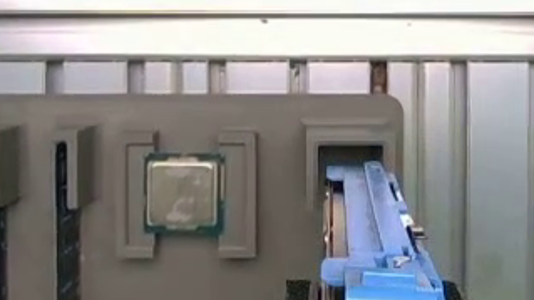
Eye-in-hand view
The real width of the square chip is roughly 3.5 cm.
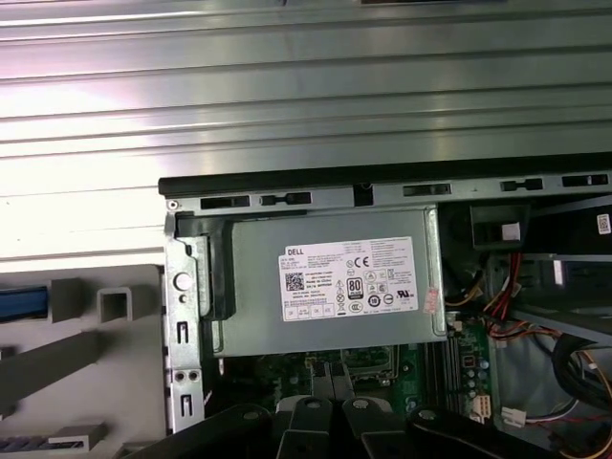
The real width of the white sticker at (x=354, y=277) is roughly 4.2 cm.
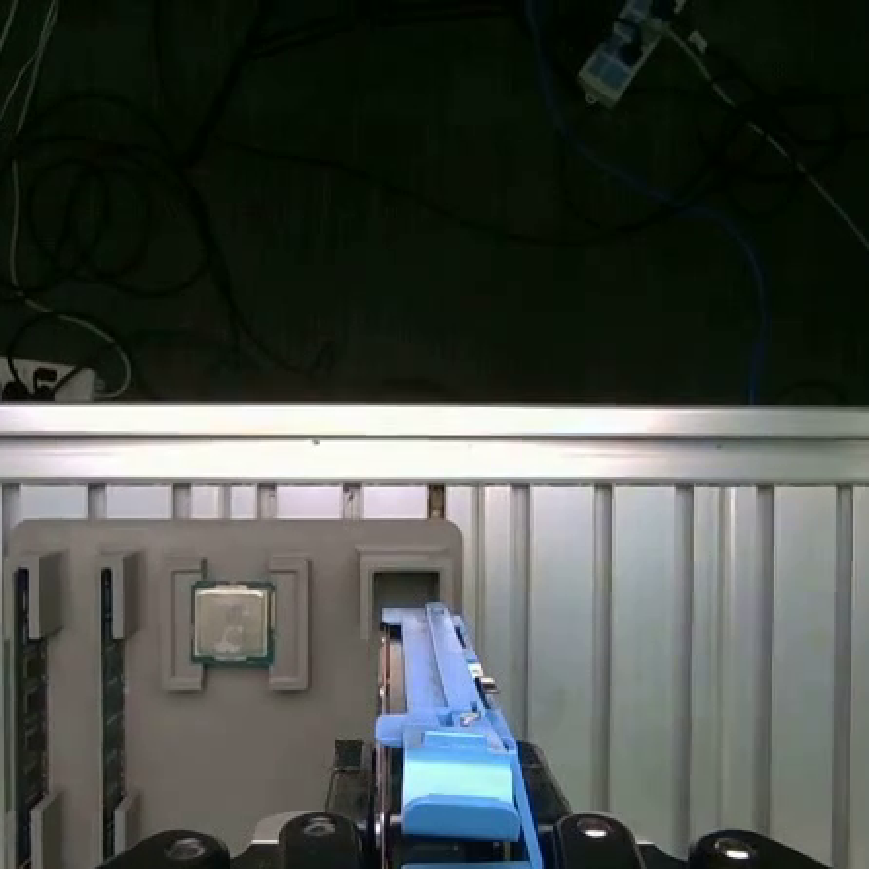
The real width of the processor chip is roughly 3.5 cm.
